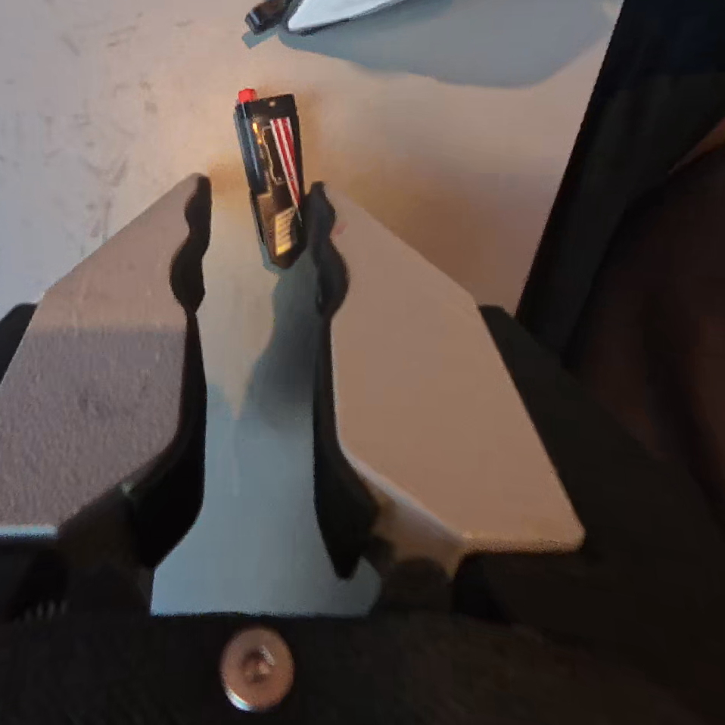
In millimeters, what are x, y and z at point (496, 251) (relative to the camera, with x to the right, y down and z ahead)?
(35, -31, 169)

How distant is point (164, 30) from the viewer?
13.6 cm

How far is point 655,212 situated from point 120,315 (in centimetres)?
23.3

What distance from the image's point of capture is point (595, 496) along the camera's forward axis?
0.251 ft

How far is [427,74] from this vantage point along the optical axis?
15.6 cm

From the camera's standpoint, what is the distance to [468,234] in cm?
16.6

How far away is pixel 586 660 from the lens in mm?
64

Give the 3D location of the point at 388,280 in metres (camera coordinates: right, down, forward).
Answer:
(0.004, -0.014, 0.100)

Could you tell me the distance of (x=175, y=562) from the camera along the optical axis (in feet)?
0.513

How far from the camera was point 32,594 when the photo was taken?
0.202 feet

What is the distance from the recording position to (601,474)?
0.258ft

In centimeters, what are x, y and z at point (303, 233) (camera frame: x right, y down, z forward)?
(-1.6, -3.3, 15.0)

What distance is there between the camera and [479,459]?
0.078 m
